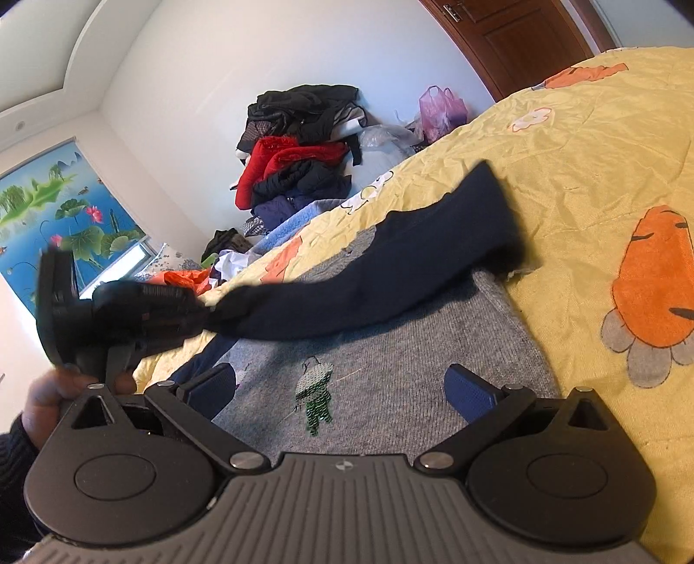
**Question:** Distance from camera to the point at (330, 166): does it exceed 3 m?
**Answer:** No.

